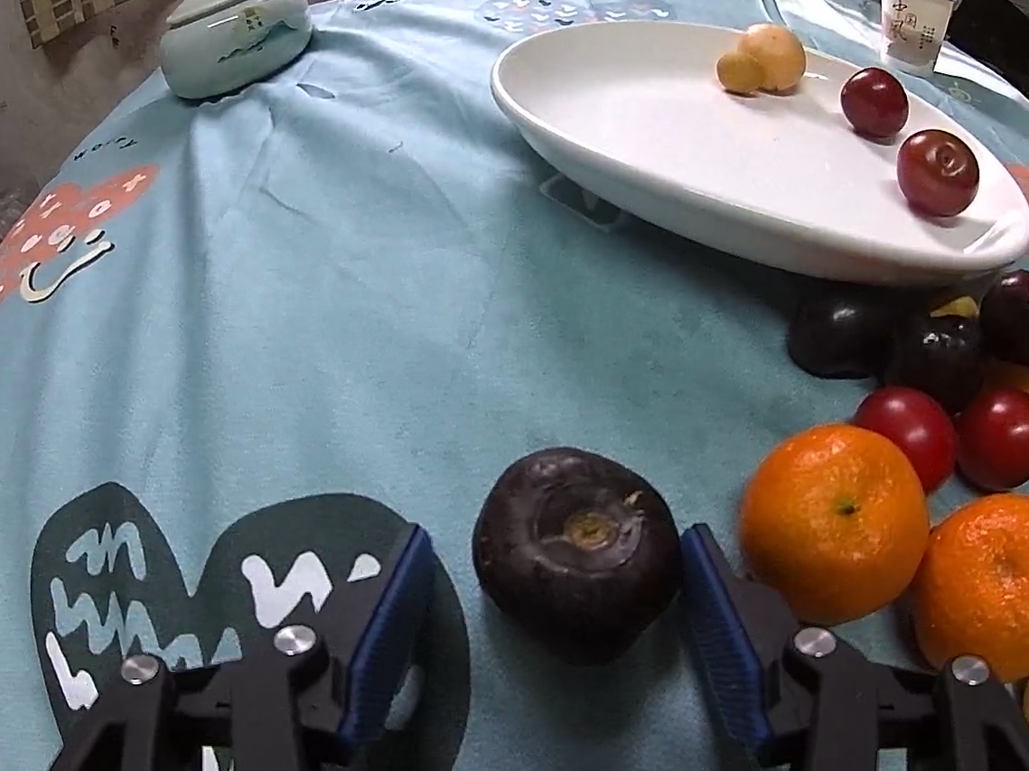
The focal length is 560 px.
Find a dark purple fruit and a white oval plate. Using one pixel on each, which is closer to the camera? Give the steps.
Dark purple fruit: pixel (576, 551), depth ≈ 10.8 cm
White oval plate: pixel (644, 126), depth ≈ 24.2 cm
Compare the depths: 10.8 < 24.2
Closer to the camera: dark purple fruit
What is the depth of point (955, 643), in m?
0.086
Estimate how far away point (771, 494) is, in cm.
10.8
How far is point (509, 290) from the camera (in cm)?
18.2
